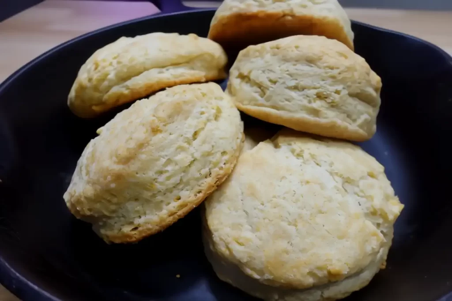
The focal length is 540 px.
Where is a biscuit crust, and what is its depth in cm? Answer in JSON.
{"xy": [301, 219], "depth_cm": 19.3}
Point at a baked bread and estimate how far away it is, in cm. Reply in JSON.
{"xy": [156, 161], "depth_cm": 19.3}
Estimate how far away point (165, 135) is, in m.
0.196
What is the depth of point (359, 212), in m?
0.197
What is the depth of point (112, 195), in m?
0.194
